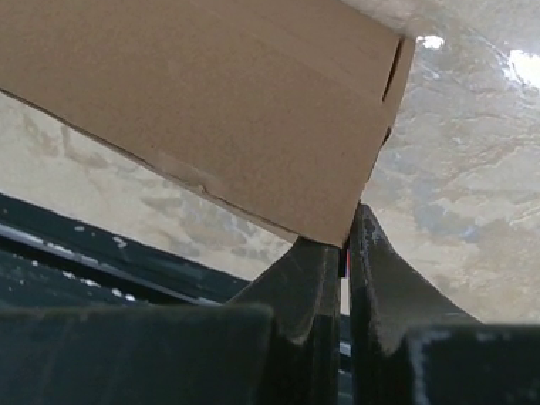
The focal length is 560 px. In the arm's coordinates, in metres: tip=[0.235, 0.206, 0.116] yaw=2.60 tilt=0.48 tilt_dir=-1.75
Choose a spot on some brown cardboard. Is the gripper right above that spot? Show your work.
Brown cardboard: at (242, 36)
Where the gripper would land: (392, 84)
Offset right in the image ≈ -0.035 m
Offset up in the image ≈ 0.040 m
Image right, in the arm's axes = (cos(yaw), sin(yaw)) = (cos(2.60), sin(2.60)) = (-0.857, 0.516)
Image up, in the arm's axes = (-sin(yaw), cos(yaw)) = (-0.516, -0.857)
Move = offset right * image right + offset up * image up = -0.035 * (-0.857, 0.516) + 0.040 * (-0.516, -0.857) = (0.009, -0.052) m
Target = tip + move = (0.235, 0.206) + (0.009, -0.052) = (0.244, 0.154) m
Length of the move = sqrt(0.009^2 + (-0.052)^2) = 0.053 m
Lined up (within 0.02 m)? 0.053 >= 0.02, so no
